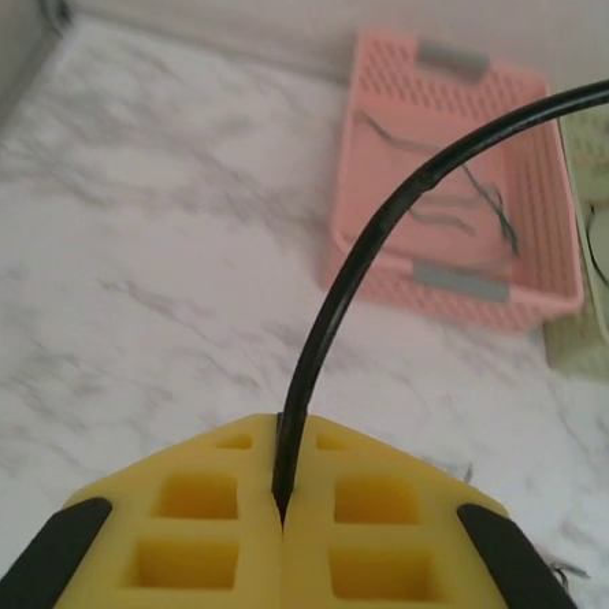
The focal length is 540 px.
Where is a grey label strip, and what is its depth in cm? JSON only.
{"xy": [429, 274], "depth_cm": 41.0}
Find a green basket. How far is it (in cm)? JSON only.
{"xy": [600, 342], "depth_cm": 41.7}
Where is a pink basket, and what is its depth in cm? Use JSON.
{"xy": [483, 253], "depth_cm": 53.2}
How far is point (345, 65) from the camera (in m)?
0.634
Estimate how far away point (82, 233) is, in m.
0.469
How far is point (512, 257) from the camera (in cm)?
53.1
